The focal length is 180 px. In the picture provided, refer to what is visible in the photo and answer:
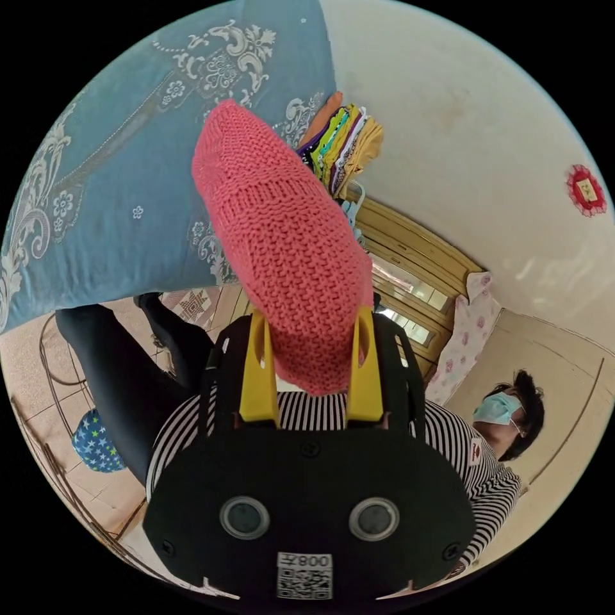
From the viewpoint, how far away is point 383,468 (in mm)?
40
